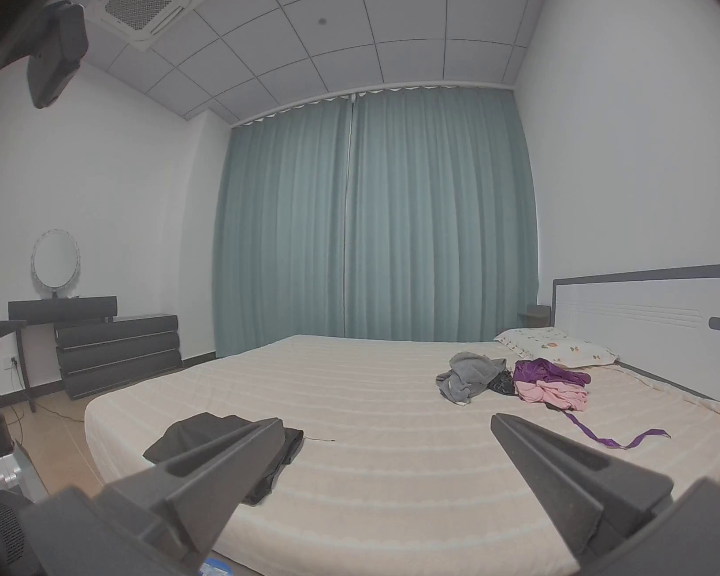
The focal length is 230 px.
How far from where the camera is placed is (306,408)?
23.82 inches

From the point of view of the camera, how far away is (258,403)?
0.623m

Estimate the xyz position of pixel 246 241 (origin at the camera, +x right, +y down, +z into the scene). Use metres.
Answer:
(-1.222, -0.511, 2.337)

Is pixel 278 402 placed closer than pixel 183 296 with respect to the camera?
Yes

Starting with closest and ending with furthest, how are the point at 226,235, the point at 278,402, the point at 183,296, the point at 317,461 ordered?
the point at 317,461, the point at 278,402, the point at 183,296, the point at 226,235

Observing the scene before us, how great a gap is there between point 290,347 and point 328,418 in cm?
89.8

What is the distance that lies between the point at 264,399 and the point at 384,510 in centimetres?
51.9

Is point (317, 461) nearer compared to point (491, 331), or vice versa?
point (317, 461)

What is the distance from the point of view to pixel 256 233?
7.569 ft

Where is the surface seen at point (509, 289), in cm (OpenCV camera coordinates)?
(125.1, -0.3, 168.6)

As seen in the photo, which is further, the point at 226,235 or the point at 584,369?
the point at 226,235

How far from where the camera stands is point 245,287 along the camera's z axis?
2.325 m

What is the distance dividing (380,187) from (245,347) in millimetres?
2125

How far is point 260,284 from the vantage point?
2274 mm

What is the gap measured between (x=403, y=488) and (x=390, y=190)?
2.042 meters

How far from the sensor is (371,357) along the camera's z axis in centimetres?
116.6

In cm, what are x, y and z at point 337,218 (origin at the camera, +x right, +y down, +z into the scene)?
(-20.7, -63.6, 206.4)

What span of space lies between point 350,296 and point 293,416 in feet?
4.856

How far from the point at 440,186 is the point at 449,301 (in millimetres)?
1000

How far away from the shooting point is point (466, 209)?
1.763 m

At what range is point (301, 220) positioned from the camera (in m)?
2.166

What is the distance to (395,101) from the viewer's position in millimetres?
1965

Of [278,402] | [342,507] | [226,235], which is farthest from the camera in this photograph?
[226,235]
